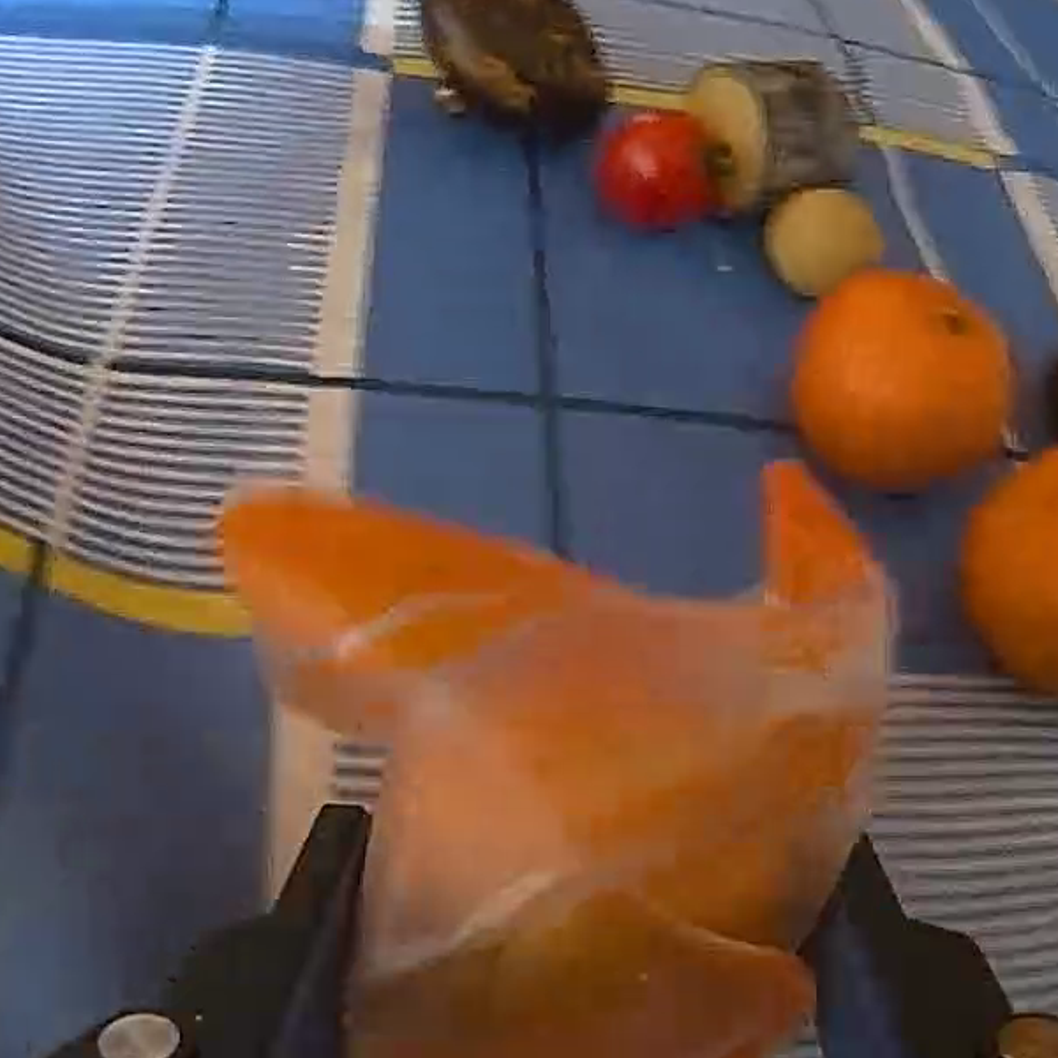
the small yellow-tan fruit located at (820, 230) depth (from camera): 21 cm
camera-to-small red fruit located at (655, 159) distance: 21 cm
